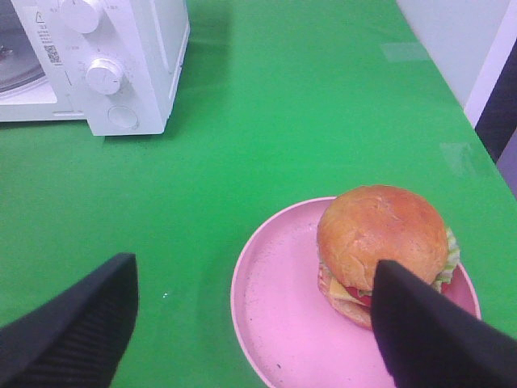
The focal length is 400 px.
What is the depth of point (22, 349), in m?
0.067
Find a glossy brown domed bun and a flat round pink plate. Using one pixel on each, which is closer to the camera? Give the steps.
Glossy brown domed bun: pixel (380, 234), depth ≈ 30.4 cm
Flat round pink plate: pixel (283, 324), depth ≈ 35.6 cm
Depths: 30.4 < 35.6
Closer: glossy brown domed bun
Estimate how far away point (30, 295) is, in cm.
38.6
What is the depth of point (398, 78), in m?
0.591
